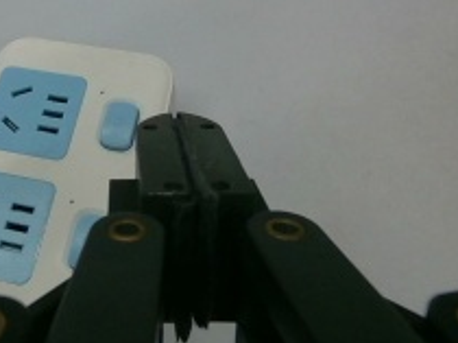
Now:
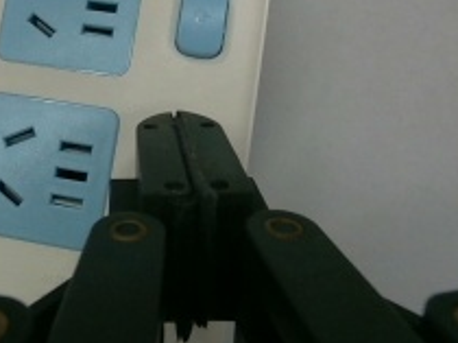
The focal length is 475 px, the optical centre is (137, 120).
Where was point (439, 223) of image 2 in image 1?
out of view
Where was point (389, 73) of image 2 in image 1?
hidden
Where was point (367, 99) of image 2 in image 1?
hidden
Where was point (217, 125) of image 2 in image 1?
on the gripper
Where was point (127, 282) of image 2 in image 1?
on the gripper
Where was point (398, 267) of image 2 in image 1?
out of view
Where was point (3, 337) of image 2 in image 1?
on the gripper
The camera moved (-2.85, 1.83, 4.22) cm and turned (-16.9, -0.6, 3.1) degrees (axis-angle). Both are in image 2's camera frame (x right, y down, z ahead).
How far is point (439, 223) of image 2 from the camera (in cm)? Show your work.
Same point in image 1: out of view, so can't triangulate
Depth ~ 13.3 cm
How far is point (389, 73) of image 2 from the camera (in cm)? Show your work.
Same point in image 1: hidden, so can't triangulate
Depth ~ 14.0 cm
